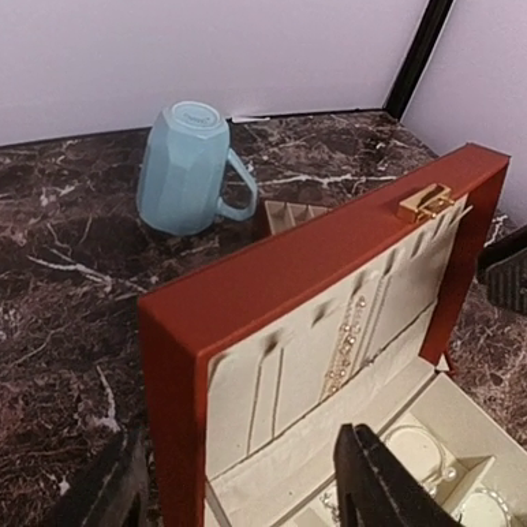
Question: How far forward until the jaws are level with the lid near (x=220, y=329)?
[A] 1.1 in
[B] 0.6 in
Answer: A

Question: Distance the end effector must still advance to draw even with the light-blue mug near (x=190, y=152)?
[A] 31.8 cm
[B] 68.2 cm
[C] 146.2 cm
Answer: A

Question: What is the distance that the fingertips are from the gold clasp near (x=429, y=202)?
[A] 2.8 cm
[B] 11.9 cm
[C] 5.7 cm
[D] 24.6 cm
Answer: B

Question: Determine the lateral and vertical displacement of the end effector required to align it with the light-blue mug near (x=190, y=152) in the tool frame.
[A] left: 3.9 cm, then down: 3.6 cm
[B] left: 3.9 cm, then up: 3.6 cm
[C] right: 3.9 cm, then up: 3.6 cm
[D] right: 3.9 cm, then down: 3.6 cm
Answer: A

